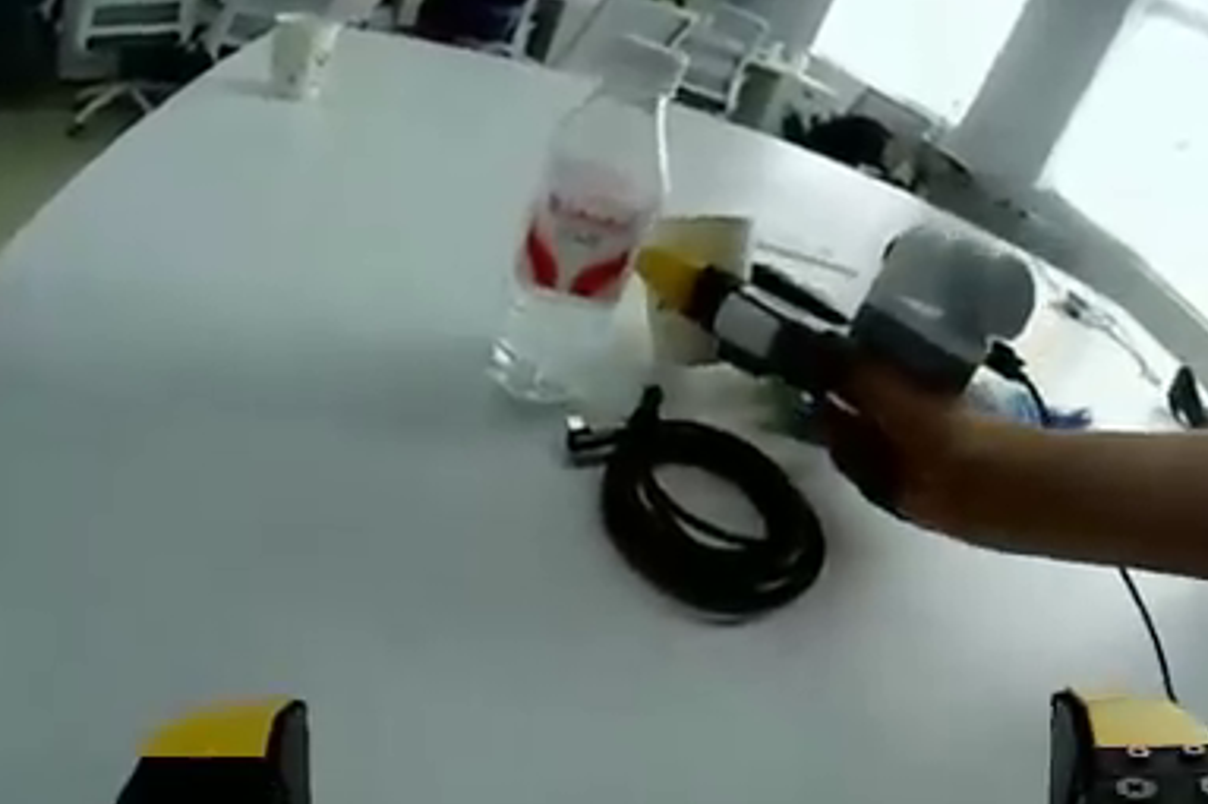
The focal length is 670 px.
Query: Does the white bottle exceed the width that fits between gripper fingers opened to 0.9 inches?
Result: yes
Query: Going from the white bottle at column 600, row 197 to the paper cup at column 704, row 238, what are the camera-frame left/right, up/down and forward/back distances? (Unit: inches) Roughly is fine.
Result: right by 2 / down by 0 / forward by 2
